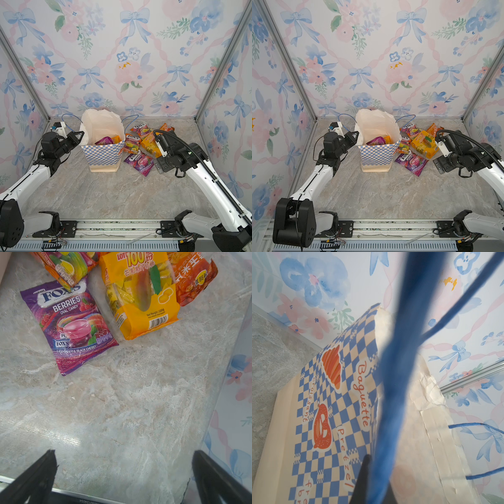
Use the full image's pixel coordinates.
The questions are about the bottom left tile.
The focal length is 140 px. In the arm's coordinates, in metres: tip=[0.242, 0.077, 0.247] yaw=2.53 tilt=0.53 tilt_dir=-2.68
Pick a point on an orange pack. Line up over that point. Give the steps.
Orange pack: at (63, 271)
Spot straight below the gripper: (93, 401)
Gap right in the picture ~ -0.057 m
Gap up in the picture ~ 0.242 m
Picture right, in the arm's axes = (cos(yaw), sin(yaw)) = (cos(2.53), sin(2.53)) = (-0.819, 0.574)
Picture up, in the arm's axes = (-sin(yaw), cos(yaw)) = (-0.574, -0.819)
Move = gap right * picture right + gap up * picture up = -0.057 * (-0.819, 0.574) + 0.242 * (-0.574, -0.819) = (-0.092, -0.231) m
Target = tip + move = (0.242, 0.077) + (-0.092, -0.231) = (0.150, -0.154) m
Distance to move = sqrt((-0.092)**2 + (-0.231)**2) = 0.249 m
Lined up to begin with (within 0.02 m)? 0.249 >= 0.02, so no
